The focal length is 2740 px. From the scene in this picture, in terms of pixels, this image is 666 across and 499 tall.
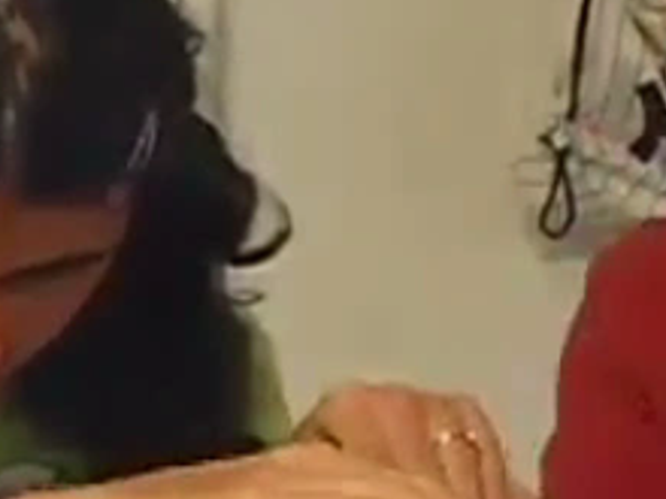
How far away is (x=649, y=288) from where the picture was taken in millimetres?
1137

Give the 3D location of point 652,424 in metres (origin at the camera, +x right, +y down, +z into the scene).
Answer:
(0.13, 0.07, 1.12)

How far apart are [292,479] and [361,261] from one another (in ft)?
3.64

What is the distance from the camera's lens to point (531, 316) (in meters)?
1.83

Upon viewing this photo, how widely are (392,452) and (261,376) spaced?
55cm

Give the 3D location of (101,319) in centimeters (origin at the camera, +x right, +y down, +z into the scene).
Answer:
(-11, 3, 132)

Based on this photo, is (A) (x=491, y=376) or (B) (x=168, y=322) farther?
(A) (x=491, y=376)

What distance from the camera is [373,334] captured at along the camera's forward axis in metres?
1.84

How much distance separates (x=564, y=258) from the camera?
5.99 feet

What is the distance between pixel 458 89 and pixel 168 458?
57 centimetres

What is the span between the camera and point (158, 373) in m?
1.32

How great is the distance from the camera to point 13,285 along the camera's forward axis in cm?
118

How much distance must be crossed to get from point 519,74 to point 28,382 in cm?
62

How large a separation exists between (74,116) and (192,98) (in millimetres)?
118

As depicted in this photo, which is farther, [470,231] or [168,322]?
[470,231]

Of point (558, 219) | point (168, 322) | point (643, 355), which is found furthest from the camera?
point (558, 219)

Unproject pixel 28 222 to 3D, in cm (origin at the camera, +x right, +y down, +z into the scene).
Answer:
(-13, -1, 117)

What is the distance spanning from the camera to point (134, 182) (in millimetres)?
1229

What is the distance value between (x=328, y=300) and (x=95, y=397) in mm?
551

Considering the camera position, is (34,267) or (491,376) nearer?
(34,267)

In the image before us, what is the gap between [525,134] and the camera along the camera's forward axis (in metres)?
1.81

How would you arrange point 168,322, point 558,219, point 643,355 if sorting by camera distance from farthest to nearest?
point 558,219 → point 168,322 → point 643,355

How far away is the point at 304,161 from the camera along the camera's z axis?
182cm
